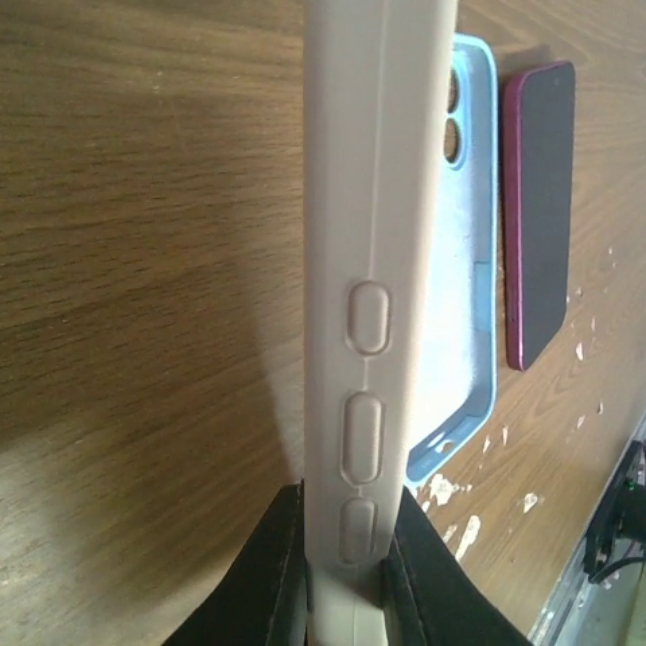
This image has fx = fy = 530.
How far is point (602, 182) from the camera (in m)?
0.367
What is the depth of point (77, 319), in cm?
9.9
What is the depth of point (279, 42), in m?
0.127
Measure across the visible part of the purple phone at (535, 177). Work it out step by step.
Physical span ≈ 14.4 cm
Edge pixels: (529, 365), (539, 68)
Span in the image = √((539 - 529)² + (365 - 68)²) = 297 px
